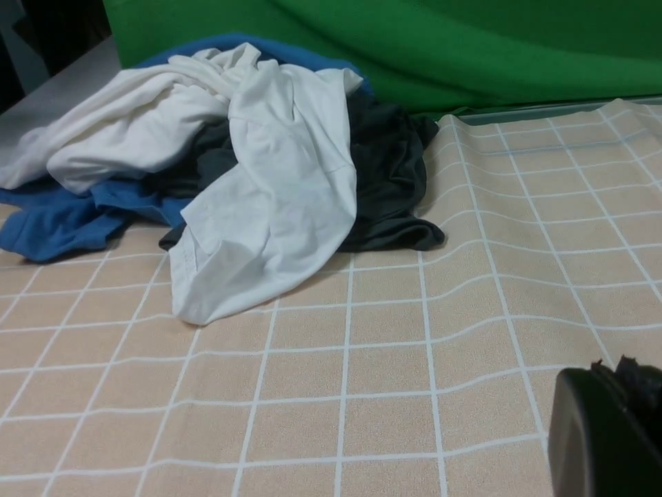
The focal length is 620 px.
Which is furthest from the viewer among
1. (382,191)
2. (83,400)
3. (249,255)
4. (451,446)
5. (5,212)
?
(5,212)

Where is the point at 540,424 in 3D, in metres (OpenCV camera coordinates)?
(0.100, 0.084, 0.291)

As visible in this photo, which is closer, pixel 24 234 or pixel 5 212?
pixel 24 234

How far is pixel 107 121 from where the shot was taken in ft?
1.73

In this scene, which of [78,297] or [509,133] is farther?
[509,133]

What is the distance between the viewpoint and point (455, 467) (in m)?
0.28

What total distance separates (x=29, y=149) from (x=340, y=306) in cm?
33.2

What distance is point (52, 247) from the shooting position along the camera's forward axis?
495 millimetres

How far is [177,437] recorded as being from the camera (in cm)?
32.1

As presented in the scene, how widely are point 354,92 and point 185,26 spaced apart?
202 mm

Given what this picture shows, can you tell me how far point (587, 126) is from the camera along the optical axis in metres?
0.56

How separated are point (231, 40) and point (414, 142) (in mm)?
190

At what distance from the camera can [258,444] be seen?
310 mm

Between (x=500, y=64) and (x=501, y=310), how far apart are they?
0.34 m

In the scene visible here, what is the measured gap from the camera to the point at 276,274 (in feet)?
1.37

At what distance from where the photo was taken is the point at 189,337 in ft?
1.28

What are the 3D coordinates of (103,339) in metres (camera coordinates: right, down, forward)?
(-0.142, 0.057, 0.400)

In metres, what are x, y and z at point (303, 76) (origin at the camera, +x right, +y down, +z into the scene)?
(-0.023, -0.144, 0.527)

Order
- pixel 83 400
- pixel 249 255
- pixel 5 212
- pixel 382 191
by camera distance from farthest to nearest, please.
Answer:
pixel 5 212
pixel 382 191
pixel 249 255
pixel 83 400

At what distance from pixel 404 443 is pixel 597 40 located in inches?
18.90

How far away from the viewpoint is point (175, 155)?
20.19 inches

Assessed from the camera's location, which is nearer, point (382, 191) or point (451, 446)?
point (451, 446)

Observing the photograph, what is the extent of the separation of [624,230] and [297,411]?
0.844 ft
